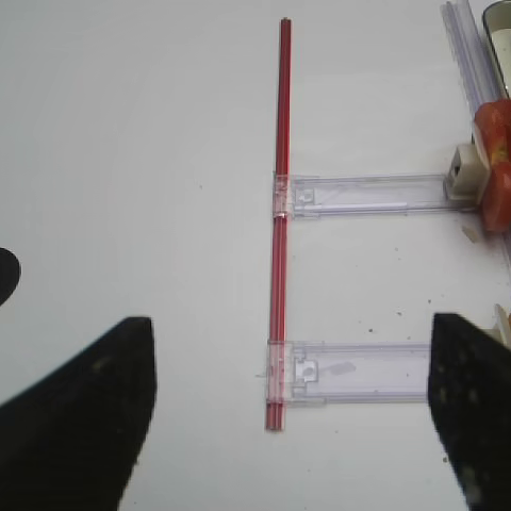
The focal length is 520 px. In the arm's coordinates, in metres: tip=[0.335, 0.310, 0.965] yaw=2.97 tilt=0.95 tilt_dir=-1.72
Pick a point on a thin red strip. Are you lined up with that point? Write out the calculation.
Thin red strip: at (277, 330)
Where the gripper would land if lowered vertically: (301, 484)
Offset right in the picture: about -0.014 m
Offset up in the picture: about 0.093 m
Picture right, in the arm's axes = (cos(yaw), sin(yaw)) = (cos(2.97), sin(2.97)) = (-0.985, 0.171)
Picture up, in the arm's axes = (-sin(yaw), cos(yaw)) = (-0.171, -0.985)
Move = offset right * picture right + offset up * picture up = -0.014 * (-0.985, 0.171) + 0.093 * (-0.171, -0.985) = (-0.002, -0.094) m
Goal = tip + move = (0.335, 0.310) + (-0.002, -0.094) = (0.333, 0.216) m
Length of the move = sqrt((-0.002)^2 + (-0.094)^2) = 0.094 m
Lined up (within 0.02 m)? 0.094 >= 0.02, so no
